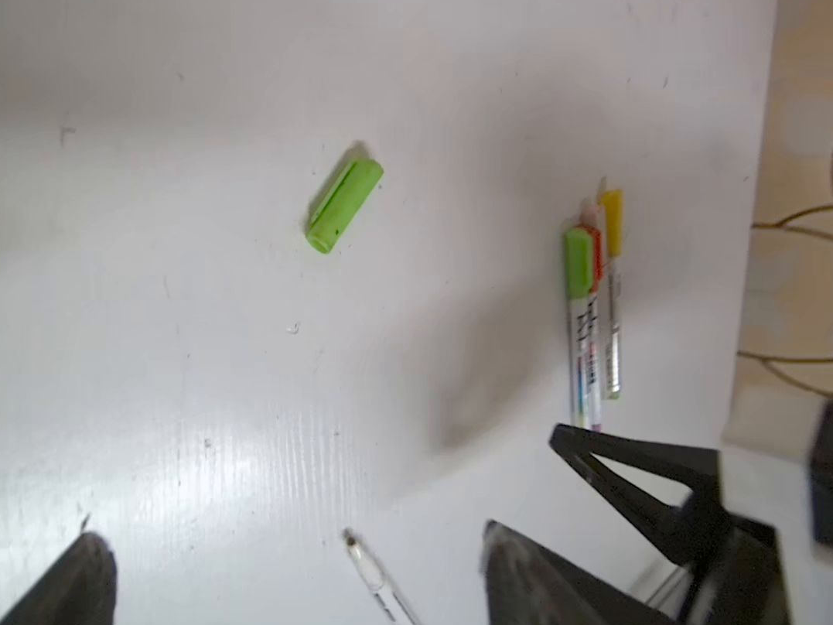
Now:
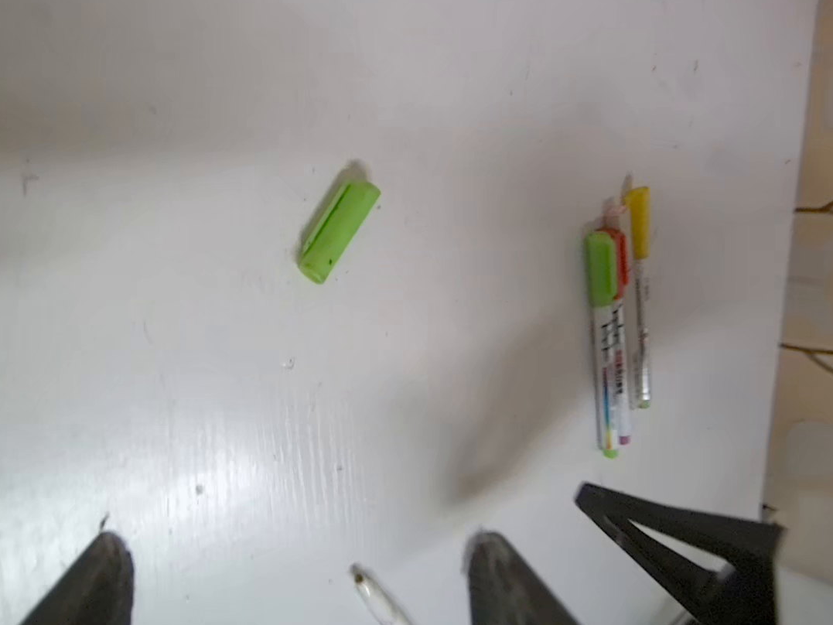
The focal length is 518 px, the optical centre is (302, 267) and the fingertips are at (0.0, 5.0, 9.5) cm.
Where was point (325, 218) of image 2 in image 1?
[332, 192]
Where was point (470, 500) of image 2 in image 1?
[452, 452]
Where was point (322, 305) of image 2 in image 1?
[326, 274]
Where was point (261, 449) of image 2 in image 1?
[265, 409]
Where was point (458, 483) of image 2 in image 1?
[442, 438]
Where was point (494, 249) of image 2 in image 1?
[483, 234]
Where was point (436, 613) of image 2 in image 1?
[418, 576]
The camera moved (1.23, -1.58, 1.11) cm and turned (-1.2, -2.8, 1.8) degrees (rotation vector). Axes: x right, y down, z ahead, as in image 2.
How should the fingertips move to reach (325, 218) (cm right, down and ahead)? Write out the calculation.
Same point in image 1: (332, 192)
Lens distortion: small
With the camera's turn undone = (332, 192) rotated by (1.2, 2.8, -1.8) degrees = (355, 179)
Shift in y = 179 - 218 = -39 px
Pixels from centre = 179 - 267 = -88 px
Depth = (focal length · move down - pixels from centre · move ahead) / shift = (518 · (-1.58) - (-88) · 1.11) / (-39) = (-818.44 - (-97.68)) / (-39) = -720.76 / (-39) = 18.5 cm
Right of the camera ≈ 0.8 cm
Down from the camera ≈ -1.6 cm
Offset = (right, down, depth) - fingertips = (0.8, -1.6, 18.5) - (0.0, 5.0, 9.5) = (0.8, -6.6, 9.0) cm
Would the fingertips close on that exact spot? no
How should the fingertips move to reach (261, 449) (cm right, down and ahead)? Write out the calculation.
Same point in image 1: (265, 409)
Lens distortion: small
With the camera's turn undone = (265, 409) rotated by (1.2, 2.8, -1.8) degrees = (295, 398)
Shift in y = 398 - 449 = -51 px
Pixels from centre = 398 - 267 = 131 px
Depth = (focal length · move down - pixels from centre · move ahead) / shift = (518 · (-1.58) - 131 · 1.11) / (-51) = (-818.44 - 145.41) / (-51) = -963.85 / (-51) = 18.9 cm
Right of the camera ≈ -1.5 cm
Down from the camera ≈ 6.2 cm
Offset = (right, down, depth) - fingertips = (-1.5, 6.2, 18.9) - (0.0, 5.0, 9.5) = (-1.5, 1.2, 9.4) cm
Would the fingertips close on that exact spot? no
